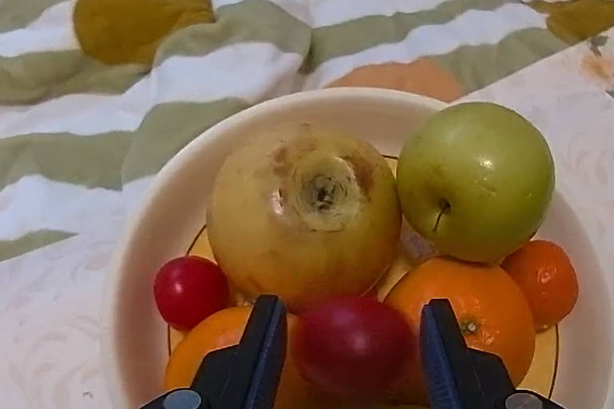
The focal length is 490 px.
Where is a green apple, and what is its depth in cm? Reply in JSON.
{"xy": [475, 180], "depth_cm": 14.8}
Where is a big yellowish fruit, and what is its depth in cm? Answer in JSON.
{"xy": [306, 212], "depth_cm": 15.5}
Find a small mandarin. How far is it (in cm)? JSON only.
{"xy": [546, 281], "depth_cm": 17.7}
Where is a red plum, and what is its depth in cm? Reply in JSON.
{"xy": [353, 348], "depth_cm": 11.8}
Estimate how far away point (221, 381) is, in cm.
8.6
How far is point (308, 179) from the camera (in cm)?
15.8
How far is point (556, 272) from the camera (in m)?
0.179
